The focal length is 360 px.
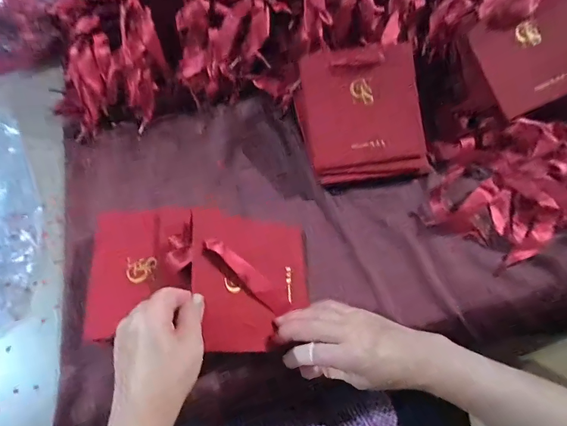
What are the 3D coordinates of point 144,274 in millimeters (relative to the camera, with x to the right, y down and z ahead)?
(-150, 67, 383)

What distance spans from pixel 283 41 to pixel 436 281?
37.7 centimetres

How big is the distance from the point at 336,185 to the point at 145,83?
0.975ft

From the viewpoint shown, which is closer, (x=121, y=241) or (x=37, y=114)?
(x=121, y=241)

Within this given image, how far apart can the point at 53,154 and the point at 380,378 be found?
0.493 metres

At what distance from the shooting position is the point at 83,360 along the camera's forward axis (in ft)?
1.180

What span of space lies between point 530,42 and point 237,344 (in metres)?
0.516

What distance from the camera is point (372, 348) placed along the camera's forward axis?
33.1cm

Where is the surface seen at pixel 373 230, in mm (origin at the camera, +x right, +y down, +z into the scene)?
(107, 22, 444)

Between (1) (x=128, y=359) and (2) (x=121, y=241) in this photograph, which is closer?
(1) (x=128, y=359)

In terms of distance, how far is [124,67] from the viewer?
0.469 m

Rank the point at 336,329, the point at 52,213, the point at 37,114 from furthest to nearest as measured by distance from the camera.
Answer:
the point at 37,114 > the point at 52,213 > the point at 336,329

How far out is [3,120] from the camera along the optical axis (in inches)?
20.19

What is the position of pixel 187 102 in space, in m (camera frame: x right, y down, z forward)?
(-0.138, -0.157, 0.520)

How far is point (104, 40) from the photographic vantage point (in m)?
0.471

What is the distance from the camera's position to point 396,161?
1.563 feet

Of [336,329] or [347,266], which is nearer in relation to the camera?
[336,329]

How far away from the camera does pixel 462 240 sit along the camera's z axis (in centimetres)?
44.4

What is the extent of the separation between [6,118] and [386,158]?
54.0cm

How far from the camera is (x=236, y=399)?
0.525 metres

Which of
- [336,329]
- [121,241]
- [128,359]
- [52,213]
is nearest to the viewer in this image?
[128,359]

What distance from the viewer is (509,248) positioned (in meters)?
0.434

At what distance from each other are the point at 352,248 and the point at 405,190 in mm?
120
